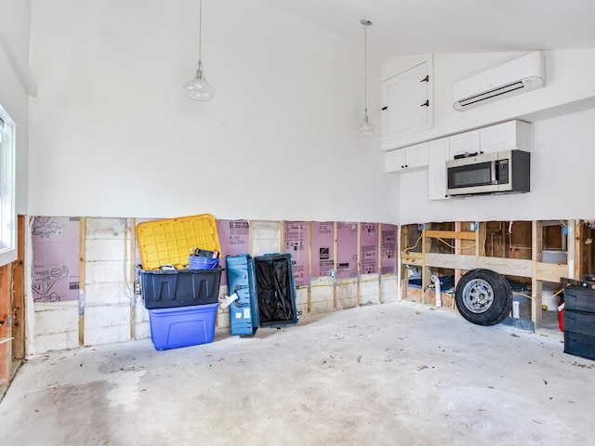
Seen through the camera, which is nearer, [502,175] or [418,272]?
[502,175]

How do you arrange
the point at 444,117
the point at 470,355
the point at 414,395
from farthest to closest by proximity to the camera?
the point at 444,117, the point at 470,355, the point at 414,395

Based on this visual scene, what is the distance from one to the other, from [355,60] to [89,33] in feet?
11.9

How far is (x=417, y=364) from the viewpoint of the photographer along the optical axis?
10.4 ft

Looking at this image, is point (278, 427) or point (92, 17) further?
point (92, 17)

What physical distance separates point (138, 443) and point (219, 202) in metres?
2.77

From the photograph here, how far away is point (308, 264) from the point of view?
16.3 feet

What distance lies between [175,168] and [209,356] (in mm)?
2123

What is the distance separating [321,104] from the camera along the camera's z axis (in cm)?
512

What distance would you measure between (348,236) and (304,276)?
97 centimetres

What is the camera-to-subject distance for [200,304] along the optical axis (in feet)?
12.1

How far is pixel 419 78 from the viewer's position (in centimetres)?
527

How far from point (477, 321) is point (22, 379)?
481 centimetres

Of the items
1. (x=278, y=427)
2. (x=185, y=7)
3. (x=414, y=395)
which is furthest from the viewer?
(x=185, y=7)

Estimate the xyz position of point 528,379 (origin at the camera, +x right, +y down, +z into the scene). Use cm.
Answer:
(191, 130, 288)

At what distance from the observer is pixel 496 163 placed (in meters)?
4.20

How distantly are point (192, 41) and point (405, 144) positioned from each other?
335 cm

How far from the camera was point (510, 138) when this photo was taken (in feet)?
13.8

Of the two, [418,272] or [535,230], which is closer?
[535,230]

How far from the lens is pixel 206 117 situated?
4246 mm

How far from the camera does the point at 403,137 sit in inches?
215

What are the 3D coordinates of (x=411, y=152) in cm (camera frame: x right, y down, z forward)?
(178, -110, 545)

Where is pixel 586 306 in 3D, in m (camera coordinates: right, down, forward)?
(2.78, 0.80, 3.35)
